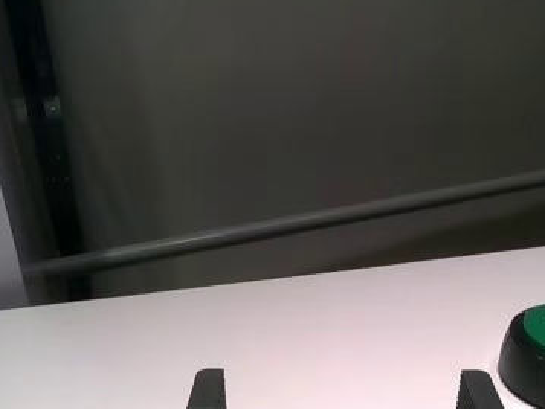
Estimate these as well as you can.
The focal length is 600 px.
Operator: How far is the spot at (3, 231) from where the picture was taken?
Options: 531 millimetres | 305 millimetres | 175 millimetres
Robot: 531 millimetres
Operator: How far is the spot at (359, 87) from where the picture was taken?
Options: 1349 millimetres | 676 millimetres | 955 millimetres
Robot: 955 millimetres
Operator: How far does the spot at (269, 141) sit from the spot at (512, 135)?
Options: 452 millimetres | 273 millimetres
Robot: 452 millimetres
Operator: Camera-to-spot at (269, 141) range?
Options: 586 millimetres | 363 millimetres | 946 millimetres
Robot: 946 millimetres
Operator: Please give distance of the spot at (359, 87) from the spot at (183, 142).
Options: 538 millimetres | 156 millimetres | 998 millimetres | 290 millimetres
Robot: 290 millimetres
